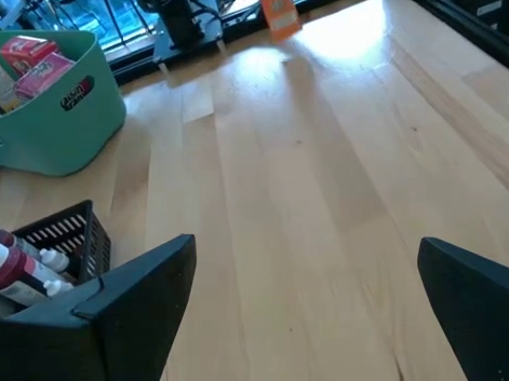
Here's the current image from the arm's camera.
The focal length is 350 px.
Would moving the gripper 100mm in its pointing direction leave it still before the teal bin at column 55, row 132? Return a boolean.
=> true
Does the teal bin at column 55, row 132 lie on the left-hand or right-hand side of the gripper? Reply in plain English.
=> For alignment with the teal bin at column 55, row 132, the direction of travel is left.
